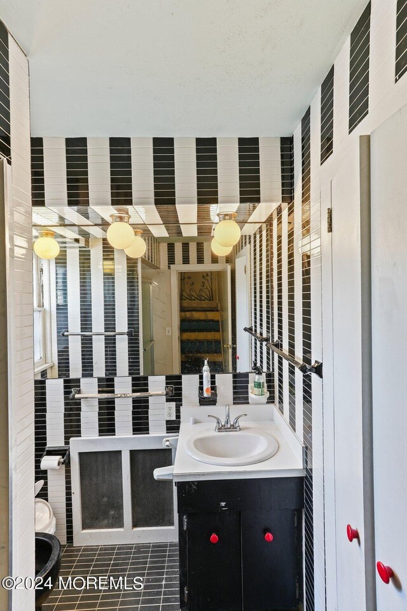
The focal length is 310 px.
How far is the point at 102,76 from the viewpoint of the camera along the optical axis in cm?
118

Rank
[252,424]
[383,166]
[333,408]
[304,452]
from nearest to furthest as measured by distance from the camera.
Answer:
[383,166]
[333,408]
[304,452]
[252,424]

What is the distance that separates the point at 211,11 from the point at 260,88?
0.42 meters

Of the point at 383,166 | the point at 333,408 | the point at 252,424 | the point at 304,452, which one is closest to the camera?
the point at 383,166

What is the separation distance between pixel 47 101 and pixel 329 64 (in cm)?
113

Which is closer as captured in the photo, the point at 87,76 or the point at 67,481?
the point at 87,76

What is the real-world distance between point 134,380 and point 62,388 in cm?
45

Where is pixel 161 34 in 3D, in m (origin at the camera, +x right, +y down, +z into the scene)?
(-0.13, -0.85, 0.98)

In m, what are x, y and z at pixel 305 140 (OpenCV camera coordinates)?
(0.47, -0.76, 1.45)

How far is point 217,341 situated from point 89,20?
1.54 metres

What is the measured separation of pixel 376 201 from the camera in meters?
0.79

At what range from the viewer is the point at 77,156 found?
5.34 feet

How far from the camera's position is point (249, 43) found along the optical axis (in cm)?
103

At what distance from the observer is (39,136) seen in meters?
1.61

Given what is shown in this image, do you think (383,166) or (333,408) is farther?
(333,408)

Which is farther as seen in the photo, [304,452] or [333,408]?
[304,452]

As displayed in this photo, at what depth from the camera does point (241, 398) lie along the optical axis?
1.95 metres

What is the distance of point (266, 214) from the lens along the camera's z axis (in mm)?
1876

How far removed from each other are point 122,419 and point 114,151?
1.54m

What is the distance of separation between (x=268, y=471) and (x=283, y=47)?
1.67 m

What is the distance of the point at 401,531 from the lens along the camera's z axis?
2.23 feet

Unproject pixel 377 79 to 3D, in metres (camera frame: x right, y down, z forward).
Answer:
(0.46, -0.60, 0.83)

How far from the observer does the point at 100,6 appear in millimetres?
877
